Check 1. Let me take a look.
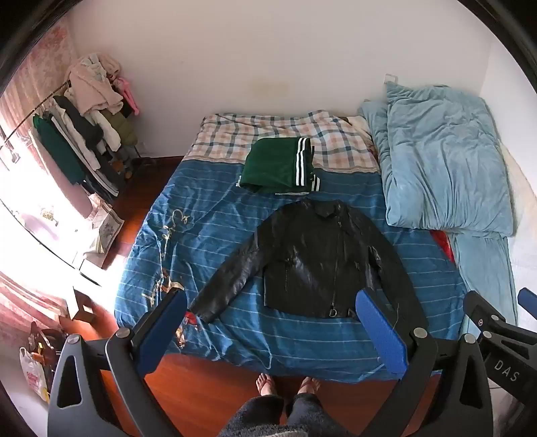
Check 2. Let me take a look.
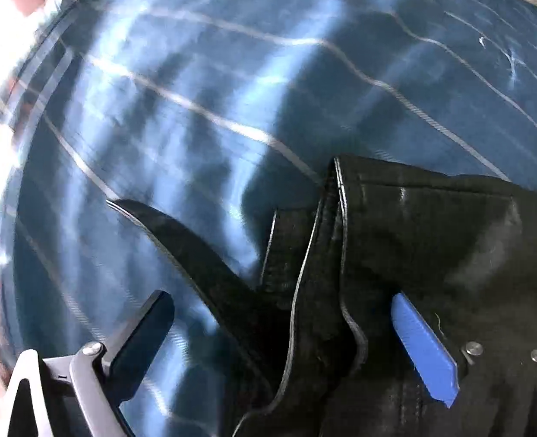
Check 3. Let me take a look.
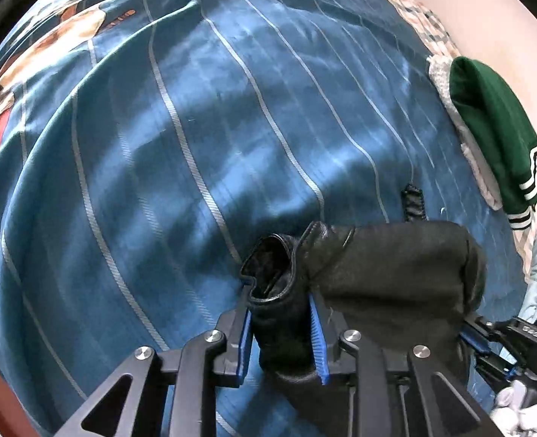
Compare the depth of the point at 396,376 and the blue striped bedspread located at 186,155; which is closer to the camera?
The point at 396,376
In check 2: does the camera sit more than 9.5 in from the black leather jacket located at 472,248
No
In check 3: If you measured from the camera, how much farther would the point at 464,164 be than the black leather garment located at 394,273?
Around 5.7 in
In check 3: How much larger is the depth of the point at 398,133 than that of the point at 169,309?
Around 3.8 in
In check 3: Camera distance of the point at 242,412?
Around 4.5 in
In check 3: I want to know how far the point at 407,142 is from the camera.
Around 8.5 in
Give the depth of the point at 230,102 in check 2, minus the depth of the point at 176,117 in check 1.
-53.4 in
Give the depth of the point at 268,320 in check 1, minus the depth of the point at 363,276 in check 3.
22.5 in
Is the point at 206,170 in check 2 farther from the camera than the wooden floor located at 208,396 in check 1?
No
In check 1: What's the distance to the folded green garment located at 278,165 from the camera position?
Around 33.7 in
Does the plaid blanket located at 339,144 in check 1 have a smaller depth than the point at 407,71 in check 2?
No
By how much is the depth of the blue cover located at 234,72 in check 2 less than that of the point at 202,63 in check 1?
35.8 in
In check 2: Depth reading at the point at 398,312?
Around 3.8 in
